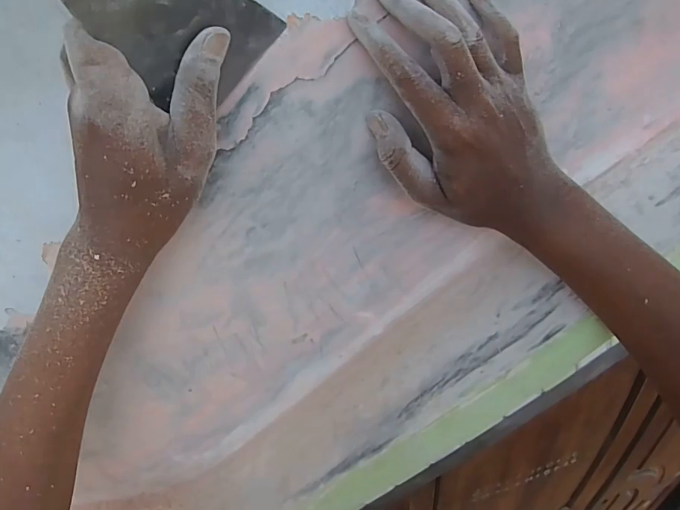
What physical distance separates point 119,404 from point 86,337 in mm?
161

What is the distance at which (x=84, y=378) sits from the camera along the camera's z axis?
0.198 meters

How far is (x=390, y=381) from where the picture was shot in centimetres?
30.5

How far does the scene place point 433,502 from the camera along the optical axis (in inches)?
30.62

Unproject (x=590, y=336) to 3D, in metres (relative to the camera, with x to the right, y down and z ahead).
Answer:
(0.154, 0.042, 0.245)

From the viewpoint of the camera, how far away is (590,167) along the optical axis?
0.295 m

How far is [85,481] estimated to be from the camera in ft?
1.236

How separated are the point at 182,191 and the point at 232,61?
0.223 ft

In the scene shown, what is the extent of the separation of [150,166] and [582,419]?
0.844 meters

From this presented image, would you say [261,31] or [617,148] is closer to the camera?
[261,31]

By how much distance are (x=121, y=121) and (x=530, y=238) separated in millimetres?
217

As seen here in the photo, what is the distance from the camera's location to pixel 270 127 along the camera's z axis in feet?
0.770

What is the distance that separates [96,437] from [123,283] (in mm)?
233

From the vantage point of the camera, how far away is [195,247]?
0.858ft

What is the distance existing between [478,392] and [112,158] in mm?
232

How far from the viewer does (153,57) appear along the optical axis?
0.525 ft

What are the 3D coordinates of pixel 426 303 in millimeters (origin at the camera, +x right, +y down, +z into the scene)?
(62, 33, 323)

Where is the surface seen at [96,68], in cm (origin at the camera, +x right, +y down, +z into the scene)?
(-8.1, -6.9, 13.5)

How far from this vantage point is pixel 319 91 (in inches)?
9.03
